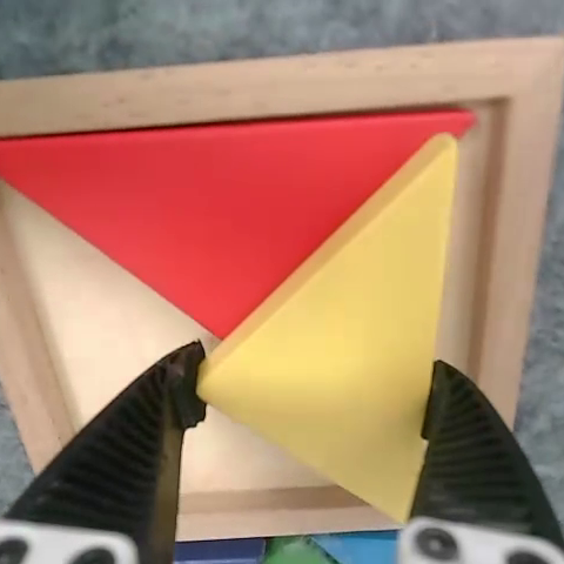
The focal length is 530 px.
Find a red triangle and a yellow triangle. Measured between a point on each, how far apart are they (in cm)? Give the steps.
Red triangle: at (210, 194), depth ≈ 10.7 cm
Yellow triangle: at (351, 340), depth ≈ 10.5 cm
Gap across the image ≈ 4.0 cm
Depth gap = 10.7 − 10.5 = 0.2 cm
Straight-line distance = √(gap across the image² + depth gap²) = √(4.0² + 0.2²) = 4.0 cm
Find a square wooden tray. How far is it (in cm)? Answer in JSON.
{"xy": [247, 80], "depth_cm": 9.8}
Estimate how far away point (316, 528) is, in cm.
15.0
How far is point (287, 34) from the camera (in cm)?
10.8
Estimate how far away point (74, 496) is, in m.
0.081
